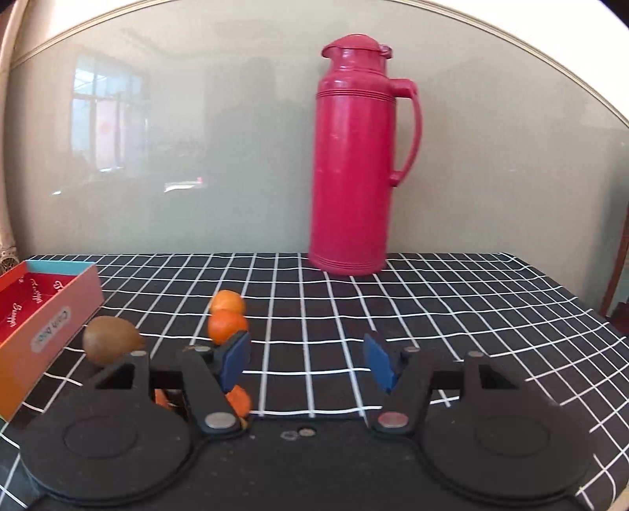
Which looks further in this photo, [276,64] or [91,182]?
[91,182]

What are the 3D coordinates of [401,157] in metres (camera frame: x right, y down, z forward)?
(0.173, -0.202, 0.496)

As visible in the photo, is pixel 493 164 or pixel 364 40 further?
pixel 493 164

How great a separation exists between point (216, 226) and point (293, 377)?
14.51 inches

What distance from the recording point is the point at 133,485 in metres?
0.03

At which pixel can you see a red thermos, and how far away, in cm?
(359, 157), 38.7 cm

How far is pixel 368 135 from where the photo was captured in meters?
0.37

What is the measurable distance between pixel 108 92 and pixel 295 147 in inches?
16.10

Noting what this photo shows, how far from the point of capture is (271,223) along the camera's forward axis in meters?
0.53

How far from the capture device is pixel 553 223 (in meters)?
0.56

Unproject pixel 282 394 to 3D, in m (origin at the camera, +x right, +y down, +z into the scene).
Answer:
(-0.020, 0.102, 0.219)

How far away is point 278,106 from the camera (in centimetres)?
45.4

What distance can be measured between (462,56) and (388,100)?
0.936ft

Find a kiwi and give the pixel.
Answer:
(111, 340)

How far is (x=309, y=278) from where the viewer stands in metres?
0.43

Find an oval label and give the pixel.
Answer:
[50, 328]

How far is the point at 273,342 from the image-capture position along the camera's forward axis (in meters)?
0.28

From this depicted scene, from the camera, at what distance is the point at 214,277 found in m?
0.42

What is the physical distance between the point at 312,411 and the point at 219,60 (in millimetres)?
548
